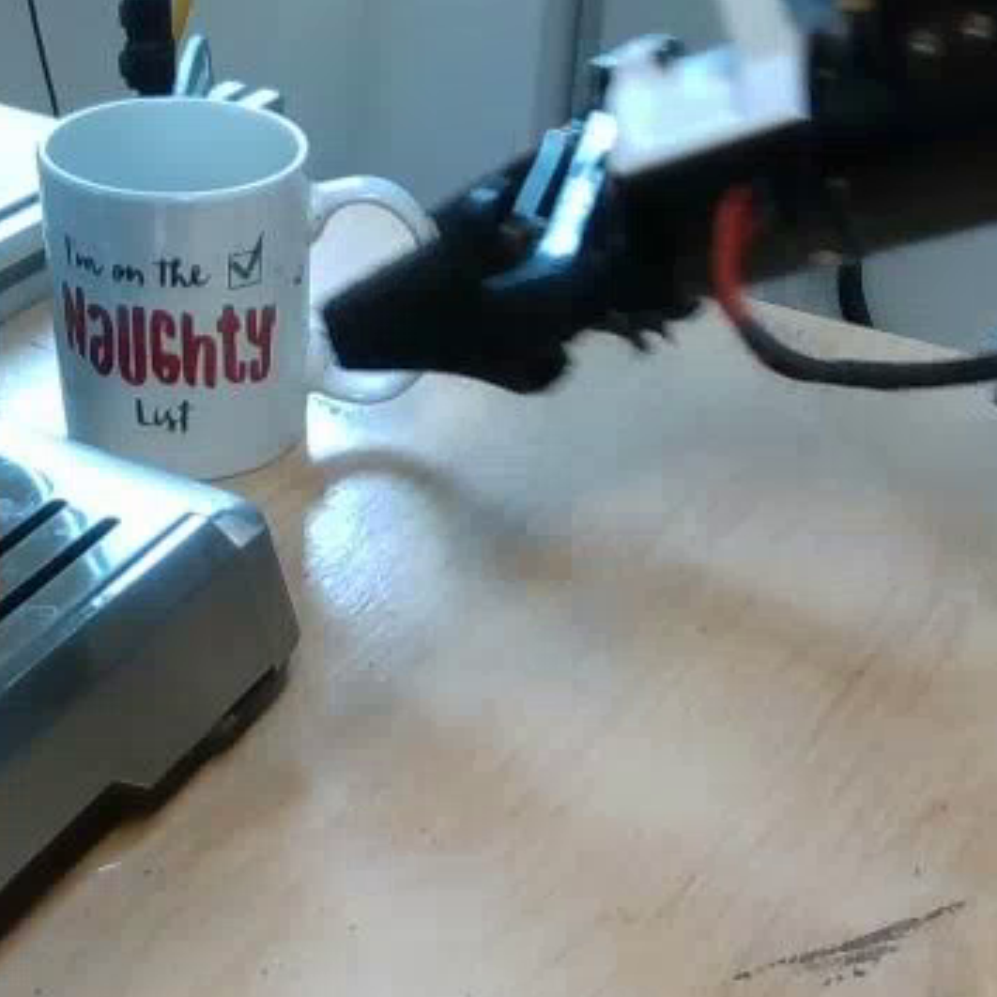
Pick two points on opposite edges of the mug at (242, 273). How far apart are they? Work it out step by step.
True span: about 11.4 cm
Edge pixels: (226, 103), (261, 462)
Span in the image = sqrt((261 - 226)^2 + (462 - 103)^2) = 361 px
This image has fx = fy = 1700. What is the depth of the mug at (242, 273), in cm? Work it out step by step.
Distance = focal length * true span / span in the image = 1700 * 11.4 / 361 = 53.7 cm
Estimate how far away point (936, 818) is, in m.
0.42
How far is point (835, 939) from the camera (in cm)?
39.0
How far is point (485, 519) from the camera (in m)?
0.53
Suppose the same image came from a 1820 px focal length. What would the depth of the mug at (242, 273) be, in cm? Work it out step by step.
Distance = focal length * true span / span in the image = 1820 * 11.4 / 361 = 57.5 cm
